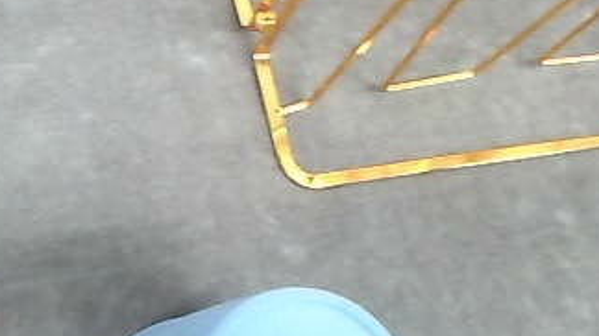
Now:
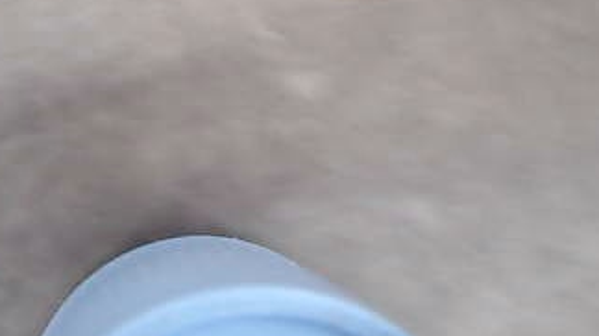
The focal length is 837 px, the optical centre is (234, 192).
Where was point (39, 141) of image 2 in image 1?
[122, 271]
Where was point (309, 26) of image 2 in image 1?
[296, 217]
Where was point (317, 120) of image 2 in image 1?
[299, 277]
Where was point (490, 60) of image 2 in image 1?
[408, 250]
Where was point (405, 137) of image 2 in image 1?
[355, 293]
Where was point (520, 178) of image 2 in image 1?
[427, 327]
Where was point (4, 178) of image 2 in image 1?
[97, 293]
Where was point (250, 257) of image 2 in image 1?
out of view
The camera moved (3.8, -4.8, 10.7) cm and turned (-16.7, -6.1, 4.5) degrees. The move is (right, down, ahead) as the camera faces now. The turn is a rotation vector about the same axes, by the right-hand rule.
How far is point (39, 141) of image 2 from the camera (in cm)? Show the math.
Same point in image 1: (122, 271)
Lens distortion: small
Without the rotation = (122, 271) rotated by (16.7, 6.1, -4.5) degrees = (208, 30)
Disparity in x = 208 - 39 = 169 px
Pixels from centre = 208 - 234 = -26 px
Depth = (focal length × move right - pixels from centre × move ahead) / disparity = (837 × 3.8 - (-26) × 10.7) / 169 = (3180.6 - (-278.2)) / 169 = 3458.8 / 169 = 20.5 cm
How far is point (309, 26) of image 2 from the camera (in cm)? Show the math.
Same point in image 1: (296, 217)
Lens distortion: small
Without the rotation = (296, 217) rotated by (16.7, 6.1, -4.5) degrees = (383, -42)
Disparity in x = 383 - 309 = 74 px
Pixels from centre = 383 - 234 = 149 px
Depth = (focal length × move right - pixels from centre × move ahead) / disparity = (837 × 3.8 - 149 × 10.7) / 74 = (3180.6 - 1594.3) / 74 = 1586.3 / 74 = 21.4 cm
